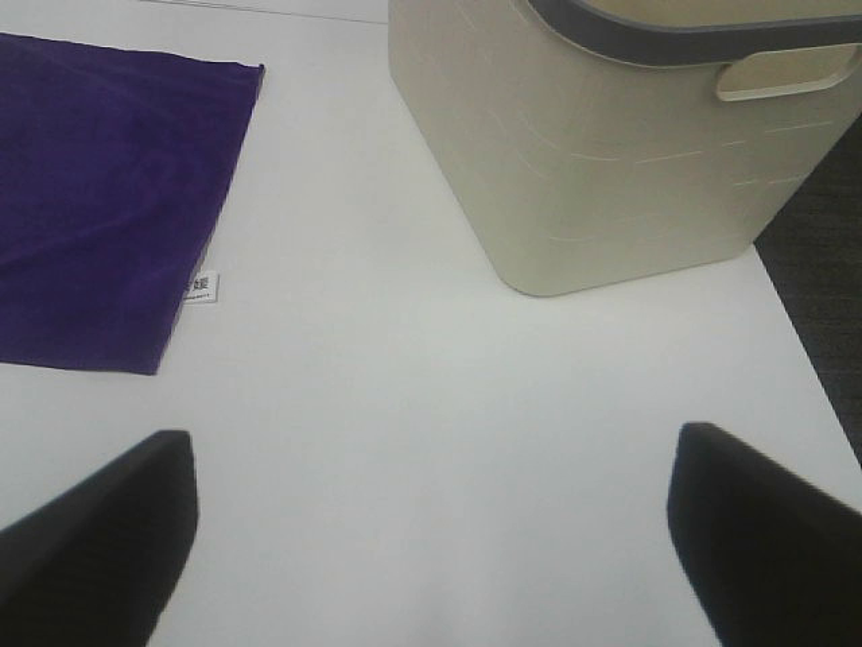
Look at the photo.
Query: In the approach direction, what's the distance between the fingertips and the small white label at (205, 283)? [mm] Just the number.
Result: 321
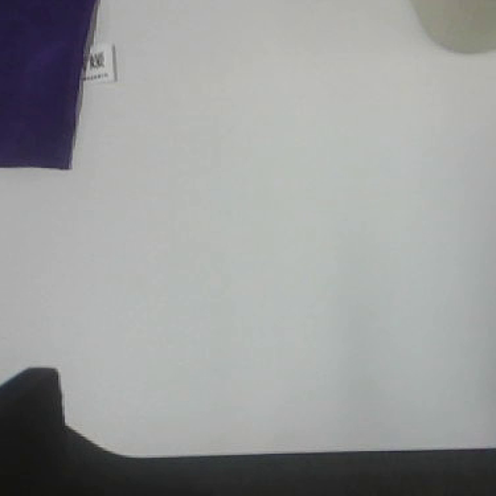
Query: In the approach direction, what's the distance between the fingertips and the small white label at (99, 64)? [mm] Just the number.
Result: 312
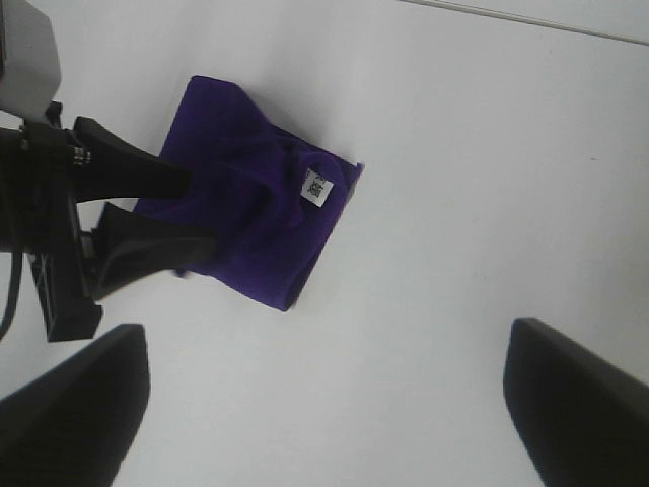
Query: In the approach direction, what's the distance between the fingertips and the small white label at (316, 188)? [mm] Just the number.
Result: 263
